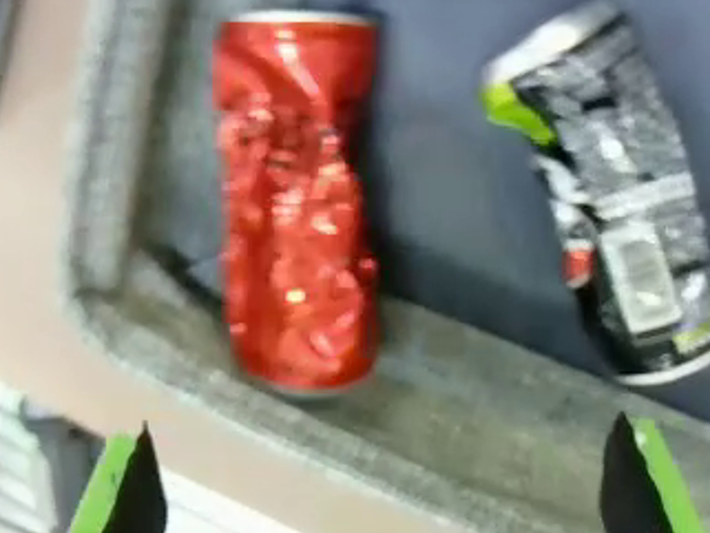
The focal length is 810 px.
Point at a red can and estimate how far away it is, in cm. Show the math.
Location: (299, 202)
Opposite edges: (294, 11), (298, 392)
Span in pixels = √((298 - 294)² + (392 - 11)²) = 381 px
Actual span ≈ 12.3 cm
Depth = focal length × actual span / span in pixels = 810 × 12.3 / 381 = 26.1 cm
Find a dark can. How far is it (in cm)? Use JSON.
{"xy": [618, 202], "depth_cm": 22.9}
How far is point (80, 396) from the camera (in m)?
0.37
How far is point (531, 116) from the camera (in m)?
0.23
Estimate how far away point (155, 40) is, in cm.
24.8
